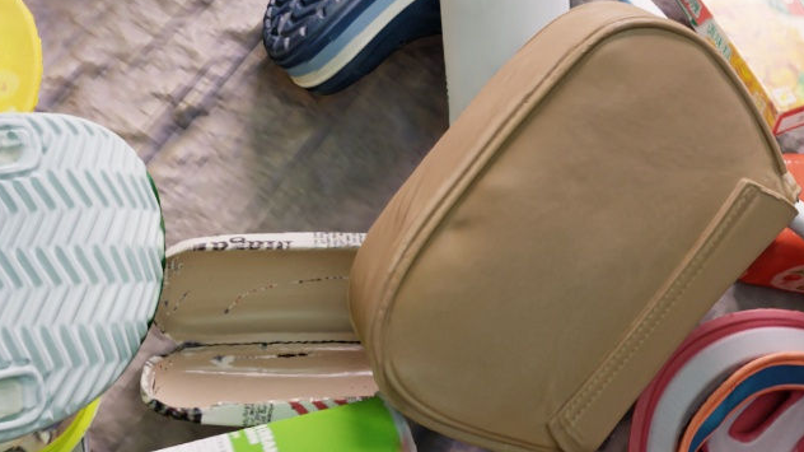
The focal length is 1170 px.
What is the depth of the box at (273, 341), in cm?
56.8
